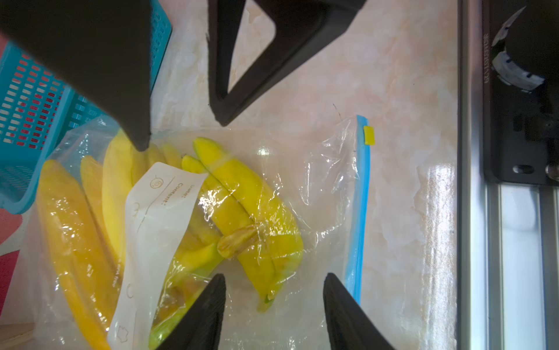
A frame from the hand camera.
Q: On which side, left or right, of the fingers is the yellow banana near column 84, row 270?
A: left
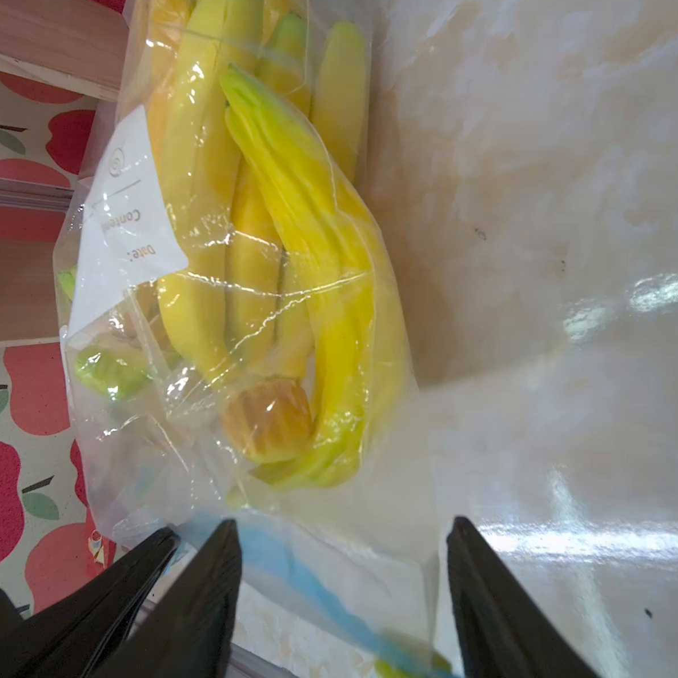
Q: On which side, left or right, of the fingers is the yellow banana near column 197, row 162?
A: left
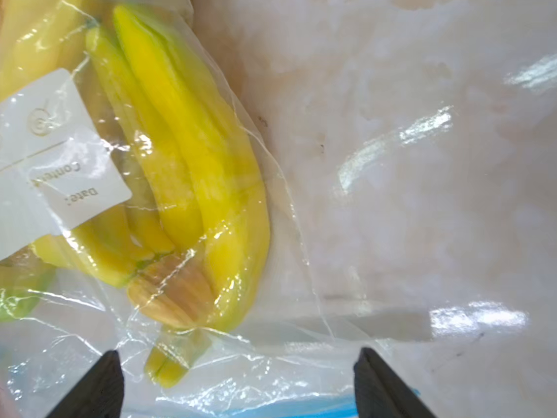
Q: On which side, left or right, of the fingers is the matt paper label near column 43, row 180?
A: left
